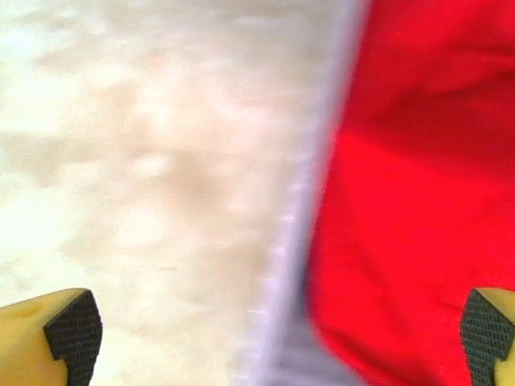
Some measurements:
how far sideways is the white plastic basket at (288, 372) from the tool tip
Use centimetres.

It comes to 0.4 cm to the right.

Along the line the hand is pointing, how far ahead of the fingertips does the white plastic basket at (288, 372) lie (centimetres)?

Something like 8.3 cm.

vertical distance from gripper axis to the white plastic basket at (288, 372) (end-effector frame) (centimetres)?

Estimate: 13.0 cm down.

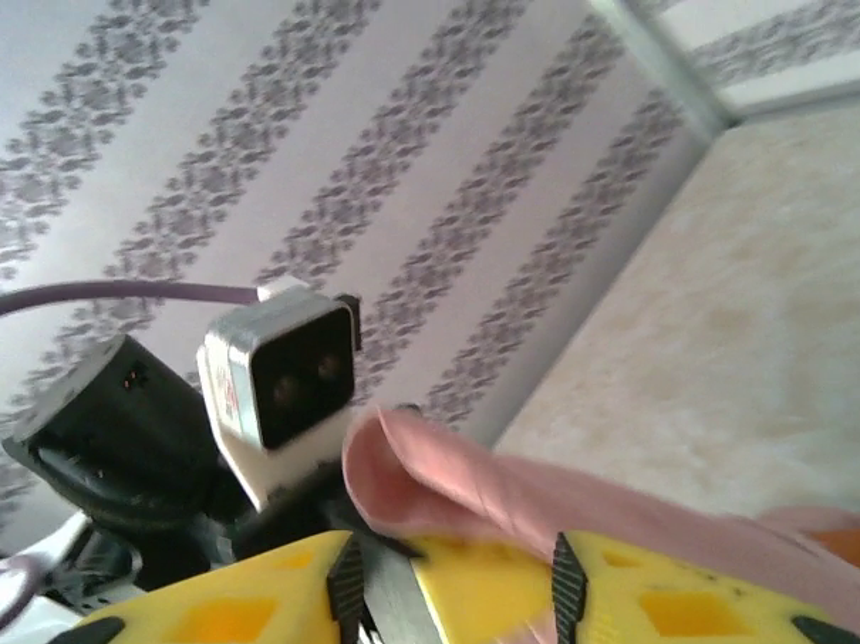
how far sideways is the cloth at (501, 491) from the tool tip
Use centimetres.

It comes to 1.2 cm to the right.

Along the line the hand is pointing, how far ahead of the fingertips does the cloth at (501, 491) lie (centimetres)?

Something like 5.0 cm.

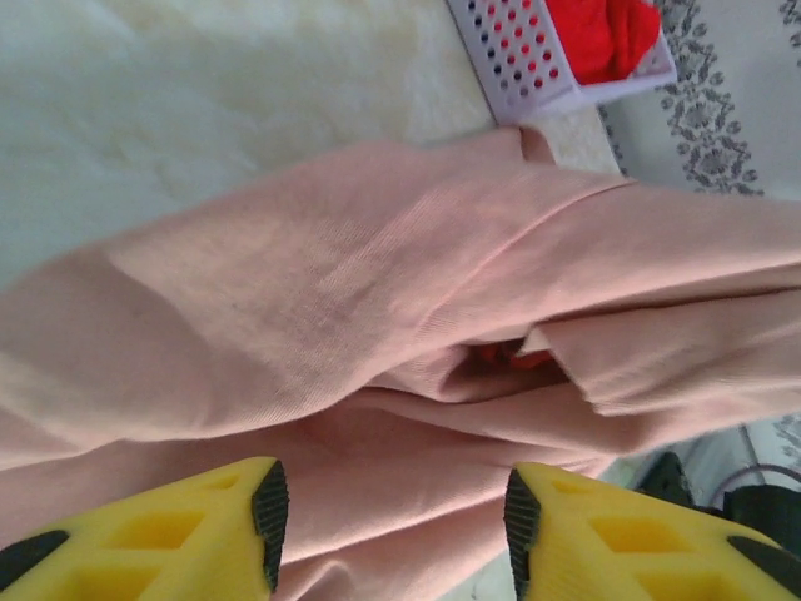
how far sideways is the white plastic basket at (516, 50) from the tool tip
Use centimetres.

It comes to 9.9 cm to the right.

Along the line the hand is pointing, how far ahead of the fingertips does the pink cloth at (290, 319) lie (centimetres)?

Something like 4.8 cm.

